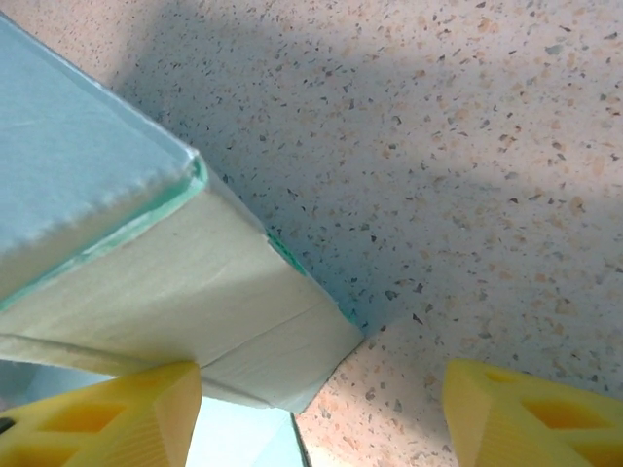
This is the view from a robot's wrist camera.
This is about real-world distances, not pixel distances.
how far between pixel x=349, y=326 and pixel x=495, y=124
The distance is about 82 mm.
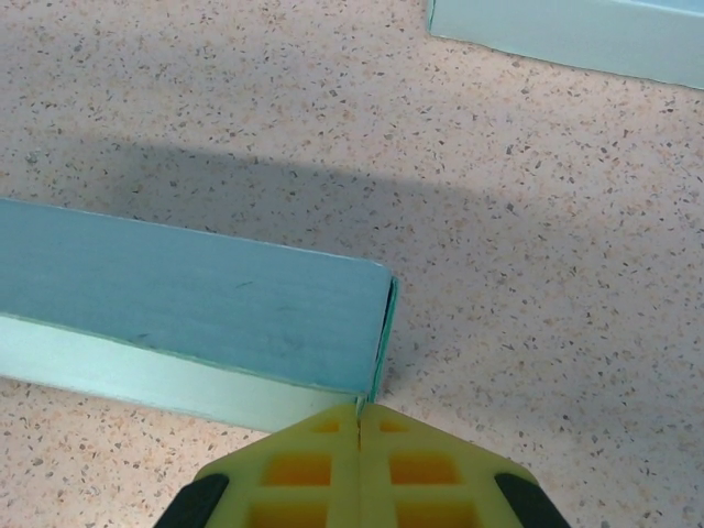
how far between pixel x=471, y=175 and pixel x=680, y=294
The distance is about 112 mm.
